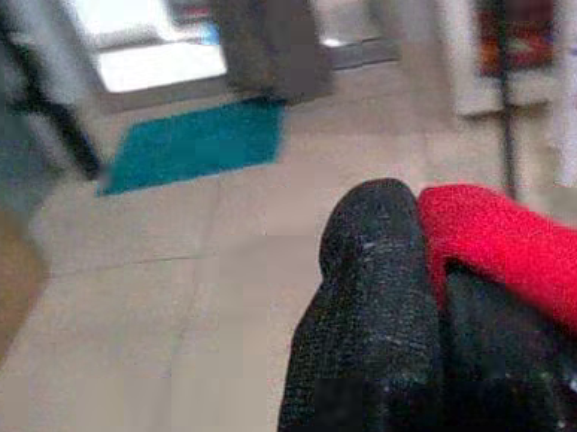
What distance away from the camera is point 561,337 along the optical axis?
0.060 m

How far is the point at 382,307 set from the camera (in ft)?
0.203

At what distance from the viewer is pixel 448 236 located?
7.4 cm

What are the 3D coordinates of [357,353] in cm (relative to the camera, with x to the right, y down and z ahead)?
(0.7, 1.3, 5.9)

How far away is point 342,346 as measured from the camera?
0.061 meters

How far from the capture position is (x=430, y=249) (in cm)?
7.3

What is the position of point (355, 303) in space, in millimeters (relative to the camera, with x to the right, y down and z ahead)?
(7, 9, 64)

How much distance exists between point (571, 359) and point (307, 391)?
0.026m

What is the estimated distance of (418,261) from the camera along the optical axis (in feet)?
0.223

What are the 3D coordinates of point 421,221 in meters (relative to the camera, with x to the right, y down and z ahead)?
(0.017, 0.001, 0.077)

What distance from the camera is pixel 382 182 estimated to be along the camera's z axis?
0.084 m

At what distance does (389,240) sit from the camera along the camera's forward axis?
0.231ft

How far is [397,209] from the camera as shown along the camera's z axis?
7.6 cm
